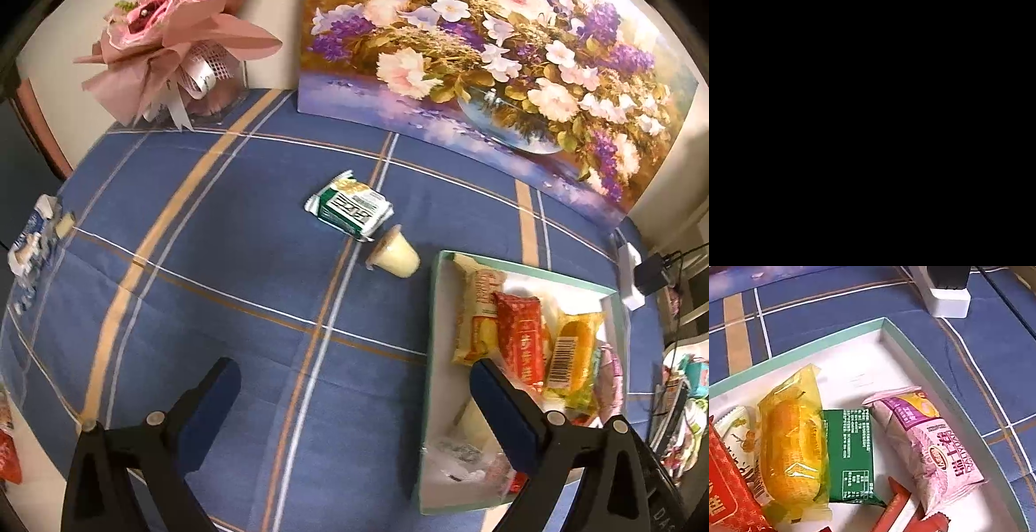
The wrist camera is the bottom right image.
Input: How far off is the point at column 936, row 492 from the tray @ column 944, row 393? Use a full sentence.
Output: Measured in 3D, the distance from the tray @ column 944, row 393 to the point at column 936, row 492 is 9.1cm.
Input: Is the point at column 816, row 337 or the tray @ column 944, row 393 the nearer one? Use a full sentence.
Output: Of the point at column 816, row 337 and the tray @ column 944, row 393, the one in front from the camera's view is the tray @ column 944, row 393.
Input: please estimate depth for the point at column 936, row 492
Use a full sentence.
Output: The point at column 936, row 492 sits 19.1cm from the camera.
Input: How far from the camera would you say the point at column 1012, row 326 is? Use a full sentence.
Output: The depth of the point at column 1012, row 326 is 34.7cm.
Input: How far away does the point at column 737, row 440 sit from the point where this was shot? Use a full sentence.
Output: The point at column 737, row 440 has a depth from the camera of 22.2cm.
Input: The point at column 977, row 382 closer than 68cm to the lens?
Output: Yes
